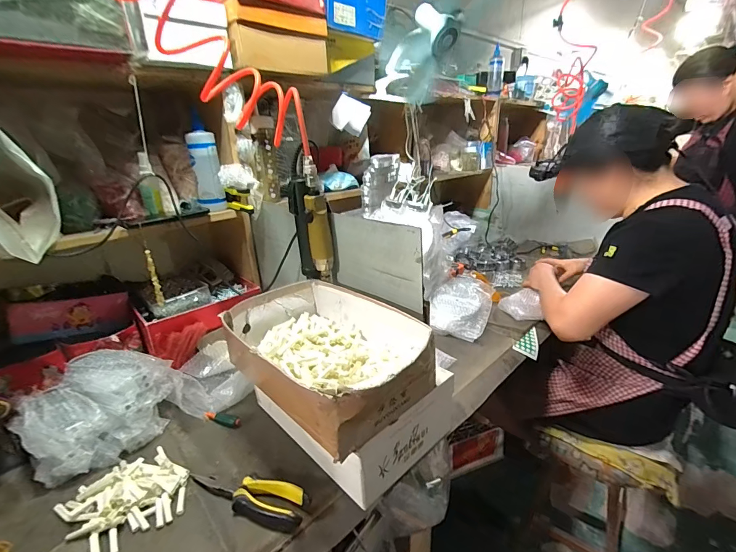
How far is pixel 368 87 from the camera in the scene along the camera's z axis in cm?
104.9

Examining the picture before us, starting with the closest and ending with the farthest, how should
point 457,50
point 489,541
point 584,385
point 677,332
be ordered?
1. point 677,332
2. point 584,385
3. point 489,541
4. point 457,50

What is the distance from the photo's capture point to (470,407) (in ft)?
2.112

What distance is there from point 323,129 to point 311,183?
70.6 cm

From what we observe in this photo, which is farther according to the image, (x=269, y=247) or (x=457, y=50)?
(x=457, y=50)

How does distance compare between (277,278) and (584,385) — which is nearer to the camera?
(277,278)

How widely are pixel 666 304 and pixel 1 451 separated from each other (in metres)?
1.188

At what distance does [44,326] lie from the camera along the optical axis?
0.676 metres

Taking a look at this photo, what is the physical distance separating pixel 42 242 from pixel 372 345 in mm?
502

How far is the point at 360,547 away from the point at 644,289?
72.0 centimetres

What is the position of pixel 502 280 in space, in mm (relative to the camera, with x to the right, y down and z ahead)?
(423, 13, 1118)

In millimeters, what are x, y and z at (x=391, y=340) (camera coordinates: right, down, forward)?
(36, 99, 545)

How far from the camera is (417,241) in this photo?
502 millimetres

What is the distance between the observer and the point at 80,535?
42.3 centimetres

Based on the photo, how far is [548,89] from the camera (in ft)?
6.196

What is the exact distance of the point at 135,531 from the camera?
432mm

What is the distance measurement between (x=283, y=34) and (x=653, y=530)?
1775 millimetres

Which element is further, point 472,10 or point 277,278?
point 472,10

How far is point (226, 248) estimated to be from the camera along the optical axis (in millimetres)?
1034

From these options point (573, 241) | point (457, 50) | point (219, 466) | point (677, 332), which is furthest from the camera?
point (457, 50)

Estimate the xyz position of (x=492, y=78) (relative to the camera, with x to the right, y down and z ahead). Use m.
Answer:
(0.553, -0.875, 1.577)

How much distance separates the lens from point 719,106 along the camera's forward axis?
4.186 feet

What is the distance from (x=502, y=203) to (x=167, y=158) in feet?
4.436
